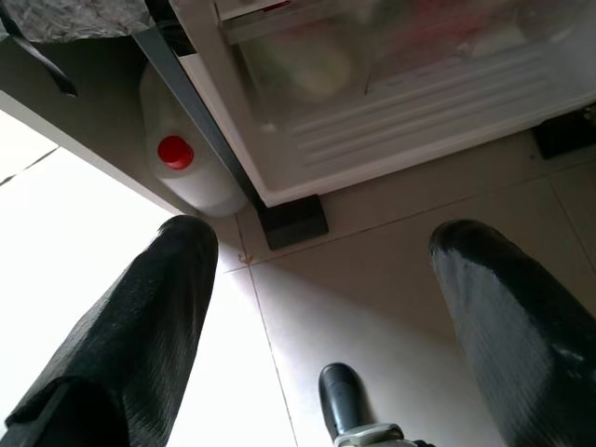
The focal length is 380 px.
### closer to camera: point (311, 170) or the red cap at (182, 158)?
the red cap at (182, 158)

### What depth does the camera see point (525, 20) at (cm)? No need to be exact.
about 57 centimetres

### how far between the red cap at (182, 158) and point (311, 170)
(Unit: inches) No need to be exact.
about 8 inches

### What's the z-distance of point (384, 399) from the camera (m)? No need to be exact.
about 0.63 metres

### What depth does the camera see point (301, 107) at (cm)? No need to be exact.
about 60 centimetres

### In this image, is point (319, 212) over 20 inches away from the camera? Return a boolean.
true

